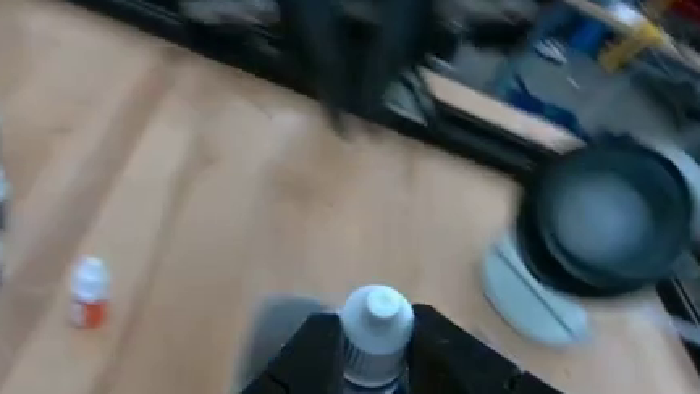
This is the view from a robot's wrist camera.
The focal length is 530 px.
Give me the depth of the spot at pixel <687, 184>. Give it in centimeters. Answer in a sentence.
The camera's distance to the spot at pixel <687, 184> comes out to 32.2 cm.
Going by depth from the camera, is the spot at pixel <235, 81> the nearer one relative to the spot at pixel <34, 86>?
Nope.
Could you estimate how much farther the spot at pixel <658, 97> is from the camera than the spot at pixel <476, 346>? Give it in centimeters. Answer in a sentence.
Compared with the spot at pixel <476, 346>, the spot at pixel <658, 97> is farther from the lens by 379.0 cm.
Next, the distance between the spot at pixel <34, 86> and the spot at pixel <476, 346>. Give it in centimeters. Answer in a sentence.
Taking depth into account, the spot at pixel <34, 86> and the spot at pixel <476, 346> are 41.8 cm apart.
